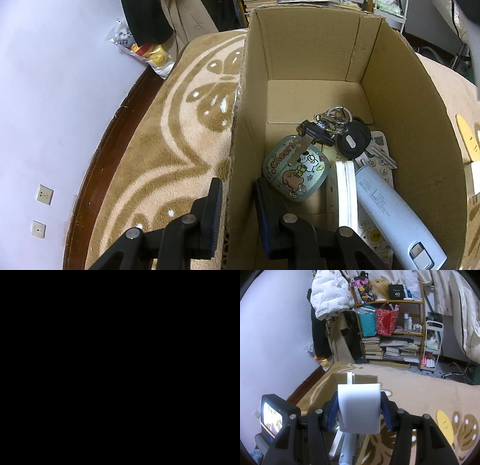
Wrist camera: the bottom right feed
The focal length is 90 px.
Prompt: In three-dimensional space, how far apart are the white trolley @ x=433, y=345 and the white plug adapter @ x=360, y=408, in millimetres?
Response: about 971mm

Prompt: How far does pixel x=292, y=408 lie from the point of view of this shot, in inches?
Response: about 3.6in

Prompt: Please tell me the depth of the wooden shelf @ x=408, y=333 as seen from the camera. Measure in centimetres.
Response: about 74.5cm

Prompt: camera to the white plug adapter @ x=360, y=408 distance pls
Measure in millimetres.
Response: about 93mm

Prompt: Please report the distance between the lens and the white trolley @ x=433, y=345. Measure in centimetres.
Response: about 67.5cm

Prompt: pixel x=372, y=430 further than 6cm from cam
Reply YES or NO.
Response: YES

